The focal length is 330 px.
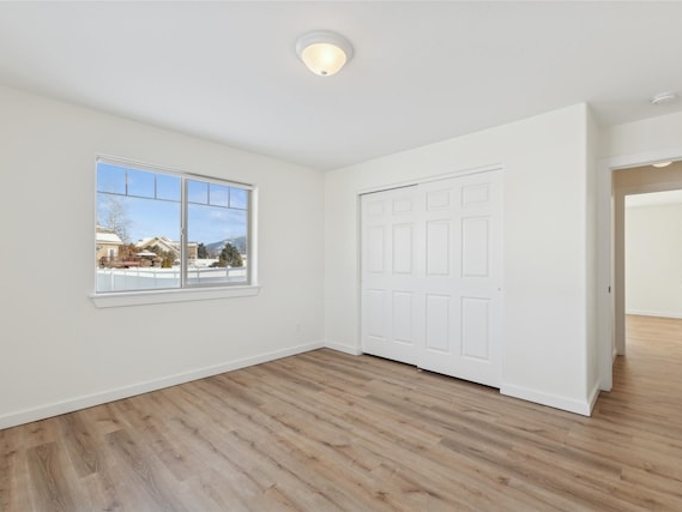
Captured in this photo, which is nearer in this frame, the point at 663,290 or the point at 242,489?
the point at 242,489

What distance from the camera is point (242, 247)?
4218 mm

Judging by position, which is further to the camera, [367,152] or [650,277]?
[650,277]

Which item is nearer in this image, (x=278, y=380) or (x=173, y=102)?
(x=173, y=102)

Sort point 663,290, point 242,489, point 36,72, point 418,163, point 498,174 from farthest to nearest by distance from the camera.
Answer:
1. point 663,290
2. point 418,163
3. point 498,174
4. point 36,72
5. point 242,489

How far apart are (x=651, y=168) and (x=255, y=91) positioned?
4611 millimetres

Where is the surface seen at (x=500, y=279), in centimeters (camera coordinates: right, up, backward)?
(157, -24, -323)

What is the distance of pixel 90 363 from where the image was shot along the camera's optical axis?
2978mm

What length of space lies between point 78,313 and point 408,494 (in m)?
2.95

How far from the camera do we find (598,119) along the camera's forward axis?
2960 millimetres

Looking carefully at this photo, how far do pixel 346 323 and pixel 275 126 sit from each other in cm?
271

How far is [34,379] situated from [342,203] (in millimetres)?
3614

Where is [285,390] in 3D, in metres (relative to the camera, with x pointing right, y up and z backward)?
(-0.53, -1.31, -3.29)

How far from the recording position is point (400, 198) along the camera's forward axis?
13.7 feet

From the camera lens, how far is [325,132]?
3.43 metres

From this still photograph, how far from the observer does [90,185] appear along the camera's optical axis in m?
3.02

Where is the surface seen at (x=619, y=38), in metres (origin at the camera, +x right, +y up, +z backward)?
(1.63, 1.27, -1.90)

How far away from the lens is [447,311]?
363 cm

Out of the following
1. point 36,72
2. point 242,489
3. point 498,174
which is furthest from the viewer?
point 498,174

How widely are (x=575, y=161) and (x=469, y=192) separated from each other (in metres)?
0.97

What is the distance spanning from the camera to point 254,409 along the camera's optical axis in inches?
113

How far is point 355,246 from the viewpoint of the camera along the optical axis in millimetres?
4597

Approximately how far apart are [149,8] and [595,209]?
3697 millimetres
